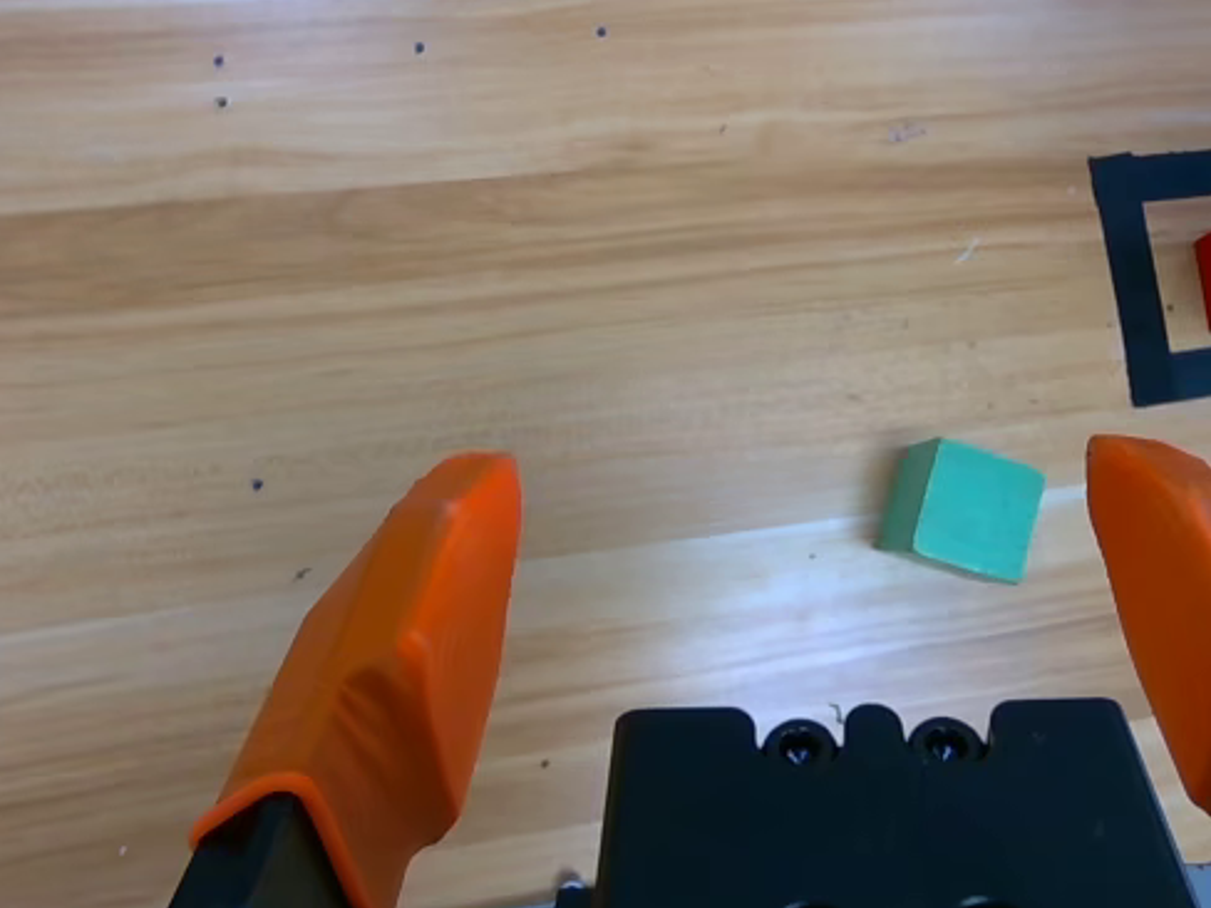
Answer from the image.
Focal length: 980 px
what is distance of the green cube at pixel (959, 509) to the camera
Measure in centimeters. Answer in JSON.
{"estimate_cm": 32.6}
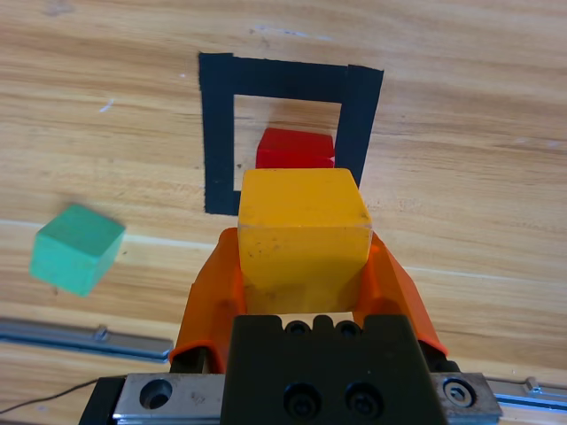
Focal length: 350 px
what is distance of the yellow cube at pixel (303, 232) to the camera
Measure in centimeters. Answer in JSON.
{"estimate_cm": 10.8}
